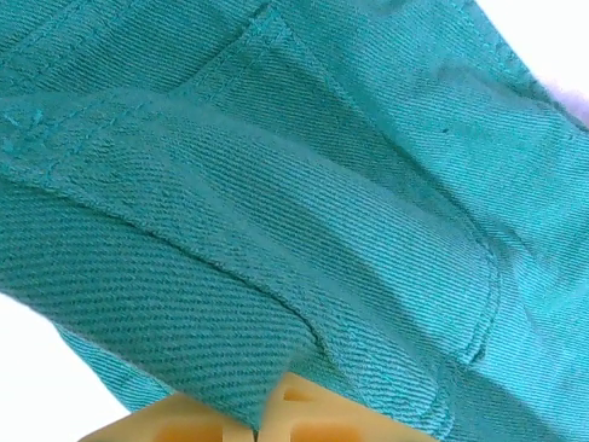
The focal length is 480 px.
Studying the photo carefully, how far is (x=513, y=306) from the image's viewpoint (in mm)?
211

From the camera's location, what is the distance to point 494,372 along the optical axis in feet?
0.685

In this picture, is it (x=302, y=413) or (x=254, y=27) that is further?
(x=254, y=27)

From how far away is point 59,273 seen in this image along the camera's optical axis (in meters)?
0.072

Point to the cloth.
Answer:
(236,168)

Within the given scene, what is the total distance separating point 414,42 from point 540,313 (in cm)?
13.6

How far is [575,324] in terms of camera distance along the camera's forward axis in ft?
0.781

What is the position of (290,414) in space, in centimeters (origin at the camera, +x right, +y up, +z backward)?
(-0.1, -3.0, -7.2)

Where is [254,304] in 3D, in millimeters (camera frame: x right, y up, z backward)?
(-7, -15, -83)

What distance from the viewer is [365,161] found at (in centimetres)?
18.5

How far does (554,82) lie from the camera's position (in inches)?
9.01

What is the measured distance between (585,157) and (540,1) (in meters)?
0.073

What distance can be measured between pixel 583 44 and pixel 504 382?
0.526ft

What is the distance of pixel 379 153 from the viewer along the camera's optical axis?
0.189 metres

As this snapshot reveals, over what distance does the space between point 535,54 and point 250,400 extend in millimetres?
214

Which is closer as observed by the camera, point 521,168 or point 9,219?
point 9,219

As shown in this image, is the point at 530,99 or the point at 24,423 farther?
the point at 530,99

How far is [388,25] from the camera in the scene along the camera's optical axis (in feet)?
0.607
